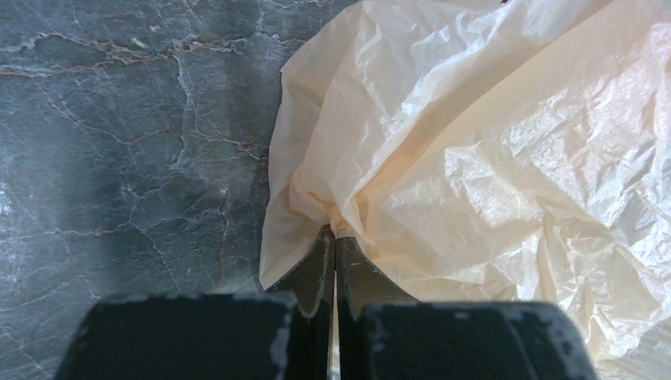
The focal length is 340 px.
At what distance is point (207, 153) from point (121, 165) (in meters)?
0.03

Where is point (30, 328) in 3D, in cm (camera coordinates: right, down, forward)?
(-9.5, 4.2, 10.4)

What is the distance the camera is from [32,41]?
96 mm

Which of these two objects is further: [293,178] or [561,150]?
[561,150]

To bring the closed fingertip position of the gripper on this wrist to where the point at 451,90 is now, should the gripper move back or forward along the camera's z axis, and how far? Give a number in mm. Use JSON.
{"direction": "forward", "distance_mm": 19}

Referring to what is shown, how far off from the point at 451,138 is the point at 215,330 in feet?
0.52

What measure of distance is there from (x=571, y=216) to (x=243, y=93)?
0.20 metres

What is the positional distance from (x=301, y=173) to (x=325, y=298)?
0.237 feet

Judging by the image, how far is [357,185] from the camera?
0.14 metres

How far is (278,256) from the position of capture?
14.8 centimetres

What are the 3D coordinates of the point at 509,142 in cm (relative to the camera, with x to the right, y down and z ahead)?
(9.1, -2.7, 18.5)

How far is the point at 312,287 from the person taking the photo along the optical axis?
0.274ft

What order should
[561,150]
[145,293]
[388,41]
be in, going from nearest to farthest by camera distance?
1. [145,293]
2. [388,41]
3. [561,150]

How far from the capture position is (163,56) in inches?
4.57

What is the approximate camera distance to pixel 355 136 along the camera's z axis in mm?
140

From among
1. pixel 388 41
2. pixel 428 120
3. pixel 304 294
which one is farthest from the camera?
pixel 428 120

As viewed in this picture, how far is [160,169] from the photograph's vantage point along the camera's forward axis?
0.12m

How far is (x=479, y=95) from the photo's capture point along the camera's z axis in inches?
6.97

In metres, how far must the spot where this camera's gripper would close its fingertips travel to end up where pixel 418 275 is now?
0.05

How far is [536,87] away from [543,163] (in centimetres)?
4.3

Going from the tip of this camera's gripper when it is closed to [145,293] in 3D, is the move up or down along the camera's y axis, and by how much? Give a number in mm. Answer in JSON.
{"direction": "down", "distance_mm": 18}

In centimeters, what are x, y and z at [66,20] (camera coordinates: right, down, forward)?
(-8.1, -5.1, 10.0)

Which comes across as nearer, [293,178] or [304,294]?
[304,294]

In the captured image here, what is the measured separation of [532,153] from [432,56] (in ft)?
0.28

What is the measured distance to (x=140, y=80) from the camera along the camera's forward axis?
0.11 meters

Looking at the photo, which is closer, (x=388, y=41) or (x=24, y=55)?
(x=24, y=55)

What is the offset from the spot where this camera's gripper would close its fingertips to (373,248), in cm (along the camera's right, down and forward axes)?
(1.7, 0.9, 1.1)
